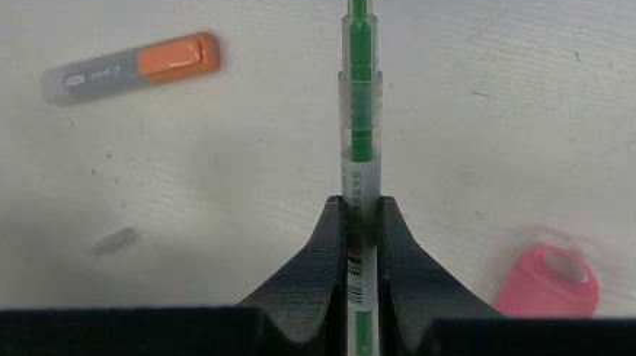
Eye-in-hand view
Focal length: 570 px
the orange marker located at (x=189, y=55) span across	2.1cm
